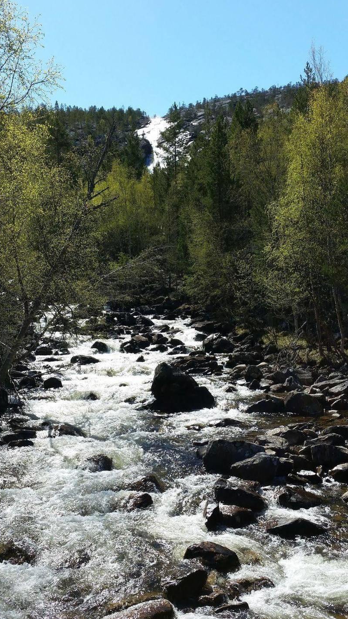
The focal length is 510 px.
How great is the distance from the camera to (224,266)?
3279cm

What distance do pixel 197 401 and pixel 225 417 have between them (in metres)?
1.99

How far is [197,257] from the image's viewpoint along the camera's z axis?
3598cm

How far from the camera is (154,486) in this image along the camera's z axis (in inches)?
459

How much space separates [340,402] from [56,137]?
4852 centimetres

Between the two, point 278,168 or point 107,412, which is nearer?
point 107,412

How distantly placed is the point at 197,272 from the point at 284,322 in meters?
7.70

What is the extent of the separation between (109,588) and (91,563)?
82 centimetres

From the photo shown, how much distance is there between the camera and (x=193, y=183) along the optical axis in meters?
49.9

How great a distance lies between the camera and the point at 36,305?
17.3m

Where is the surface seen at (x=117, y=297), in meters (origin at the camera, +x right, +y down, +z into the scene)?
(-2.26, -0.47, 20.33)

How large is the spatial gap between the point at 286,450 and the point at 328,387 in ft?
23.8

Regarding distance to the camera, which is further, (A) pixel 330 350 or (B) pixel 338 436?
(A) pixel 330 350

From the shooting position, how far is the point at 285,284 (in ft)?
74.4

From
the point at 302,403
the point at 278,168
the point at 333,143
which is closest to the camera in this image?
the point at 302,403

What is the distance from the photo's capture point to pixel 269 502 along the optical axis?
35.4 ft

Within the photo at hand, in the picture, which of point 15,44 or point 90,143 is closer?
point 15,44

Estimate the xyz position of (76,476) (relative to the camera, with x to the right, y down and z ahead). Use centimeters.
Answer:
(-238, 406, 1221)

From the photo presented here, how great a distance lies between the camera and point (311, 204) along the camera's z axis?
2120 cm

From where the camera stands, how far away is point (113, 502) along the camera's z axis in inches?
428

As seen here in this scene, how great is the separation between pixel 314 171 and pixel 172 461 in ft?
45.7

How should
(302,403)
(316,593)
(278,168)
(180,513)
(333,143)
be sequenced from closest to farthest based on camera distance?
(316,593)
(180,513)
(302,403)
(333,143)
(278,168)

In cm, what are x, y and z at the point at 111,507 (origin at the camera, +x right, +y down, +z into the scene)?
(-133, 421, 1069)
